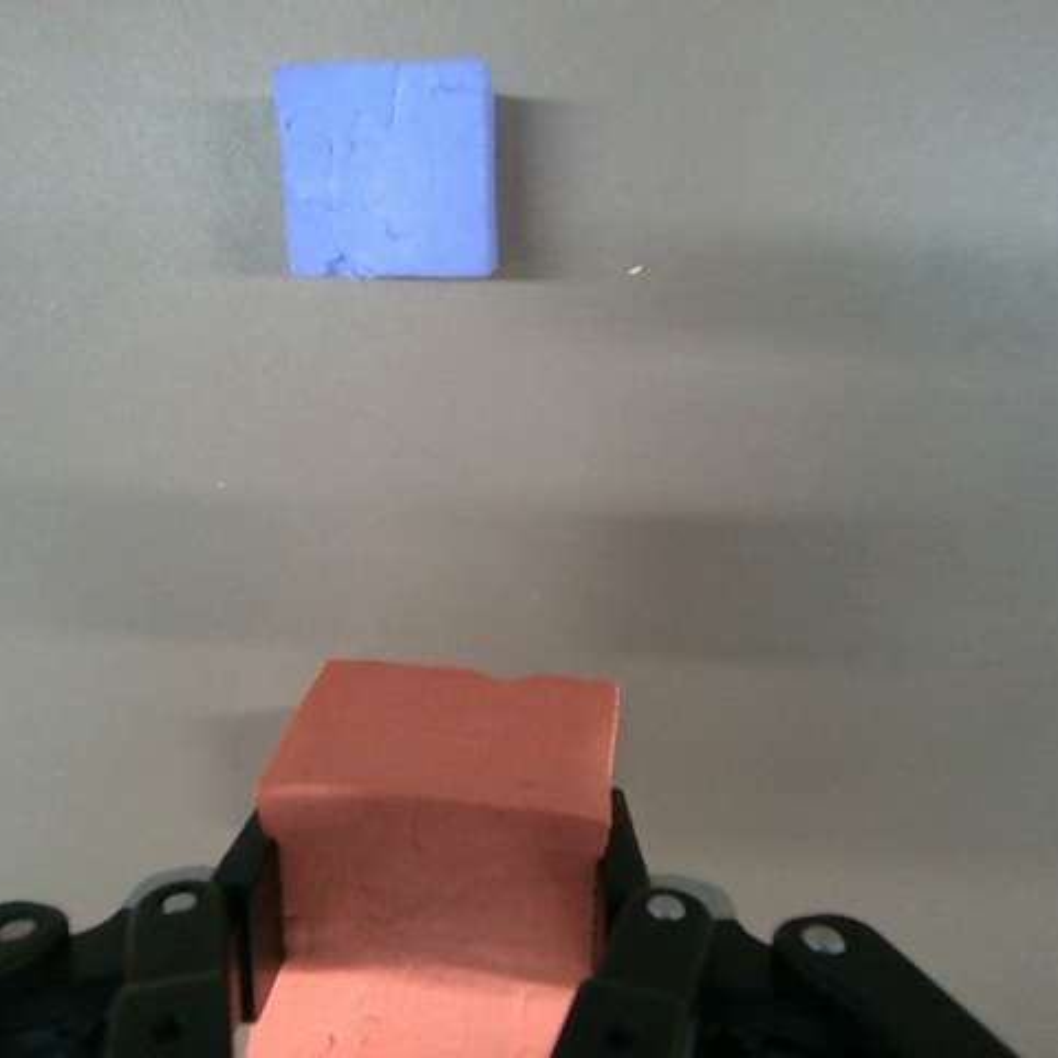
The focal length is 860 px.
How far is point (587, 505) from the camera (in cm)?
34.5
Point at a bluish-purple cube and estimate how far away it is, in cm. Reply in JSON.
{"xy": [386, 142], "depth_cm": 24.9}
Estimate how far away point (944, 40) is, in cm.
28.2
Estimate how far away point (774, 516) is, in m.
0.34
